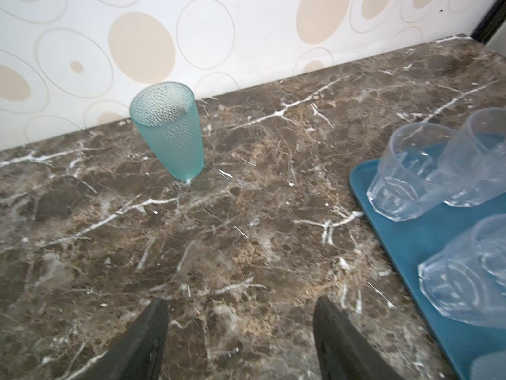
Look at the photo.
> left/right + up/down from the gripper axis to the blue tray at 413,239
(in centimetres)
Right: 21.8 cm and down: 8.5 cm.
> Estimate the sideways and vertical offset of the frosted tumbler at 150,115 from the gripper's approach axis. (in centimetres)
Left: 11.8 cm and up: 4.2 cm.
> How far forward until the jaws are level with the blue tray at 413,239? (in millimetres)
148 mm.
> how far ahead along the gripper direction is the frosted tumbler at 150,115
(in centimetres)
23.0 cm.
